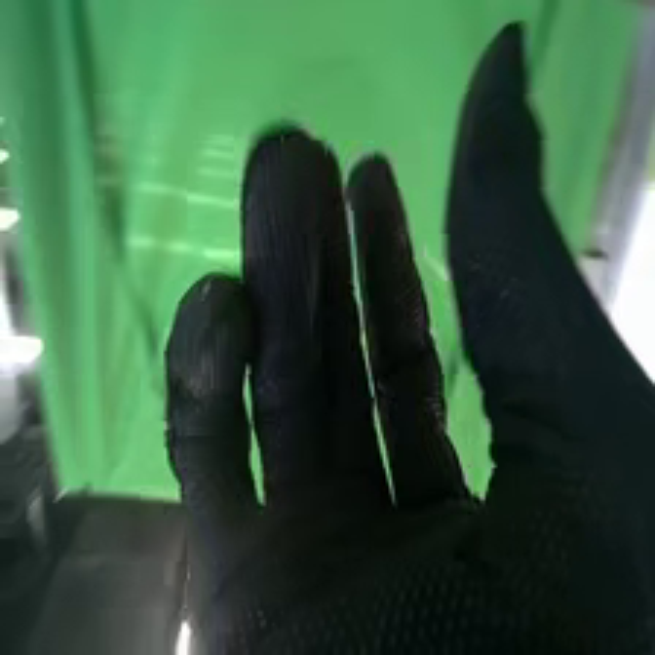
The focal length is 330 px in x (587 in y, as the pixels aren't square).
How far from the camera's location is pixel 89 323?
115.3 cm

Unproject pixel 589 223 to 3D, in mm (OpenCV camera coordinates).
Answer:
(997, -221, 1262)

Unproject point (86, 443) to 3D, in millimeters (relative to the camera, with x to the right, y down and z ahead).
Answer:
(-926, 251, 1241)

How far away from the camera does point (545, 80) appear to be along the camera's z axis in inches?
43.54

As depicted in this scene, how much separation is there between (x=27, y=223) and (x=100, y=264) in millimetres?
207

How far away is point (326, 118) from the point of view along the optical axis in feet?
3.392

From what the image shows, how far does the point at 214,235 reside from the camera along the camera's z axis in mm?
1136

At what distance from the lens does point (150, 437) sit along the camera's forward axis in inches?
49.97

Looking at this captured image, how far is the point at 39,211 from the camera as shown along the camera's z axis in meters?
1.046

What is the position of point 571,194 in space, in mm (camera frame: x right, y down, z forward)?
(896, -274, 1217)

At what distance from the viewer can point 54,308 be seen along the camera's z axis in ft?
3.687

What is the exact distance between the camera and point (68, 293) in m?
1.121

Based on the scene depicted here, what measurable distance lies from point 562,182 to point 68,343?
180.6 centimetres

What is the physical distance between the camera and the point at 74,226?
3.541ft
